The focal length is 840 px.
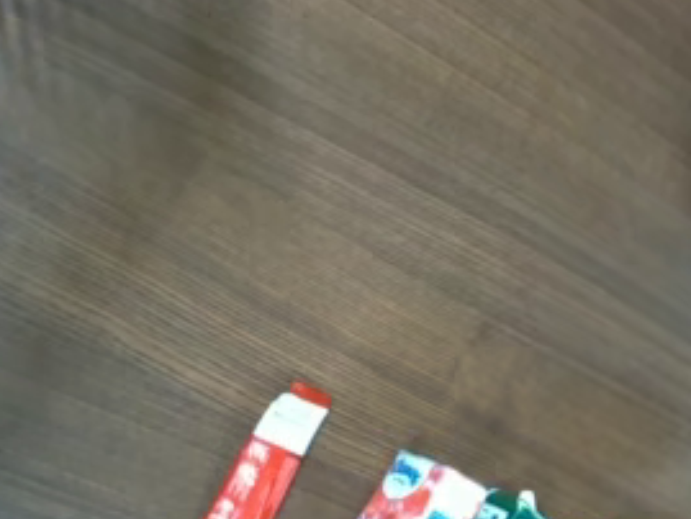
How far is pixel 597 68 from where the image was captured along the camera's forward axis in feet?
1.53

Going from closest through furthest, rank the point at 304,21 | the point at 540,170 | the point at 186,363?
the point at 186,363, the point at 304,21, the point at 540,170

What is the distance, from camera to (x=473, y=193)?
43.7 cm

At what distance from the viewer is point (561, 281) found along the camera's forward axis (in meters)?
0.45

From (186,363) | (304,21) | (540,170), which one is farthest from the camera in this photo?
(540,170)

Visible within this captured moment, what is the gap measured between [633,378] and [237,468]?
227mm

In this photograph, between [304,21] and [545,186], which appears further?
[545,186]

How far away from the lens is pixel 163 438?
37.9cm

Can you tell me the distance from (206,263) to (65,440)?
0.330ft

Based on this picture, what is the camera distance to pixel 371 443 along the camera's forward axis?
40.9cm

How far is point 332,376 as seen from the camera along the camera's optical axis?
15.97 inches

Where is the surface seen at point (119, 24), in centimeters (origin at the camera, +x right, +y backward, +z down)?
(-10.1, -38.8, -10.5)

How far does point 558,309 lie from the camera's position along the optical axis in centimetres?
44.8

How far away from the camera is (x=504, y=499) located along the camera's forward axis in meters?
0.41

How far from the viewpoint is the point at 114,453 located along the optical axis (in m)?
0.37

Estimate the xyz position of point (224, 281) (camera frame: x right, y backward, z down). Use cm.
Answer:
(-5.6, -39.3, 1.1)

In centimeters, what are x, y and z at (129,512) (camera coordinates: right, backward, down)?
(-9.7, -37.2, 11.4)

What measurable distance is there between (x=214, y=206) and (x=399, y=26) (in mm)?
133

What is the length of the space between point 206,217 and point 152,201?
2.5 cm

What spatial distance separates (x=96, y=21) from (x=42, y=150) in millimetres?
63

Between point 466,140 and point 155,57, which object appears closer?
point 155,57

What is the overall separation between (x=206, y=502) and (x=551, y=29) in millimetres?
305

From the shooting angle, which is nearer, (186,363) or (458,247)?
(186,363)
